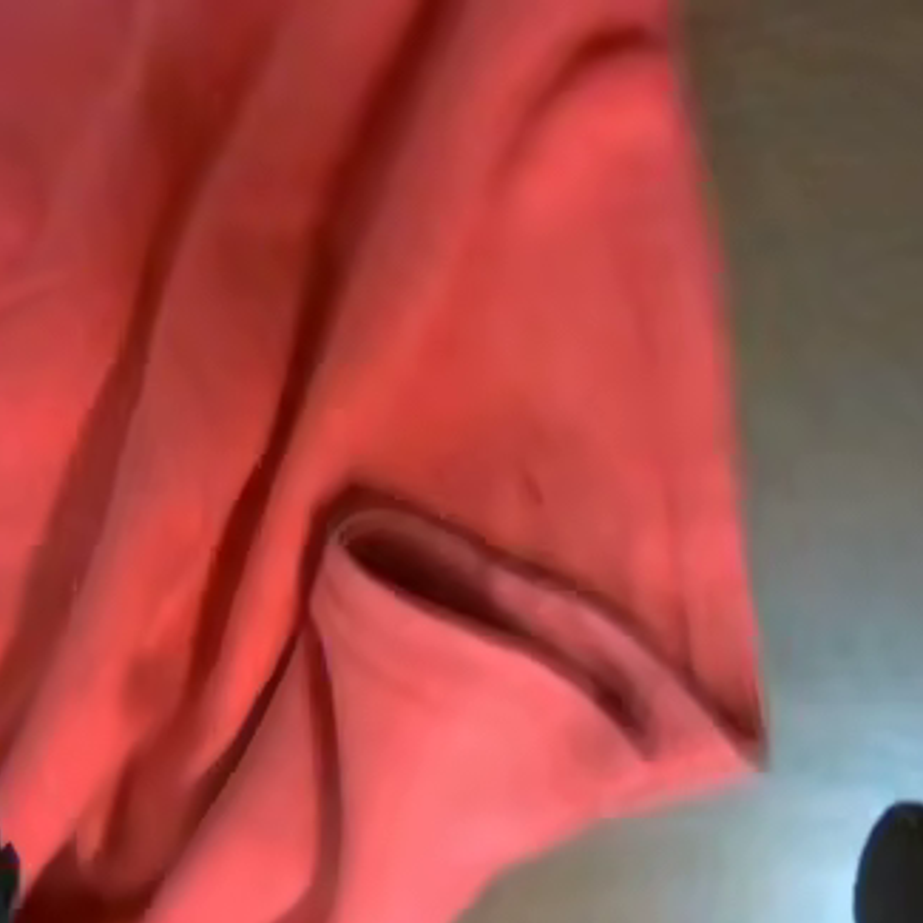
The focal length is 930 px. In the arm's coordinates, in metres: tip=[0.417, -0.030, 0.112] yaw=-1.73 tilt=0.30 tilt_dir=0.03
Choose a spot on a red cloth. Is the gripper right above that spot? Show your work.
Red cloth: at (89, 313)
Going straight down, the gripper lands at: (463, 597)
Gap right in the picture ≈ -0.087 m
Gap up in the picture ≈ 0.063 m
Picture right, in the arm's axes = (cos(yaw), sin(yaw)) = (cos(-1.73), sin(-1.73)) = (-0.159, -0.987)
Picture up, in the arm's axes = (-sin(yaw), cos(yaw)) = (0.987, -0.159)
Move = gap right · picture right + gap up · picture up = -0.087 · (-0.159, -0.987) + 0.063 · (0.987, -0.159) = (0.076, 0.076) m
New position = tip + move = (0.417, -0.030) + (0.076, 0.076) = (0.493, 0.046) m
Length of the move = √(0.076² + 0.076²) = 0.107 m
Lined up (within 0.02 m)? 0.107 ≥ 0.02, so no
